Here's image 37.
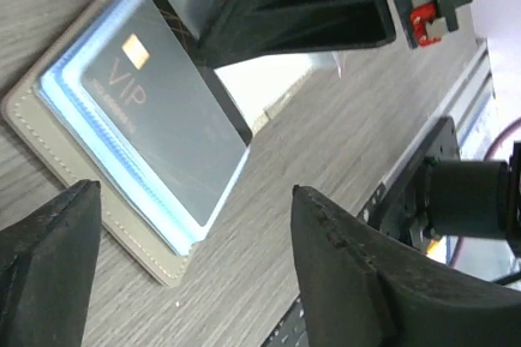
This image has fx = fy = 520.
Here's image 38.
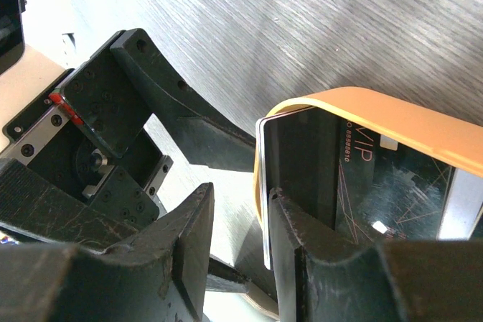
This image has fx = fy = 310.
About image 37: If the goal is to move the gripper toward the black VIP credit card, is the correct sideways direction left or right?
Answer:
left
